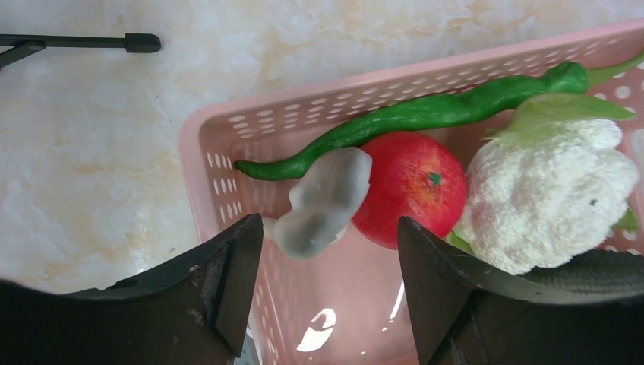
### Need depth of the long green pepper @ [424, 114] from the camera.
21.9 cm

### What depth does the camera see the tomato @ [413, 186] at?
18.3 cm

### Check whether the distance from the camera to the surface at [156, 105] is below 10 cm. (yes/no)
no

### What distance is the surface at [78, 147] from the camera at?
22.8 cm

### Say how far the long green pepper @ [424, 114] is from the tomato @ [413, 186].
6.2 cm

### i need the depth for the surface at [275, 39]
24.7 cm

### Give me the range from the camera to the surface at [206, 202].
15.8 cm

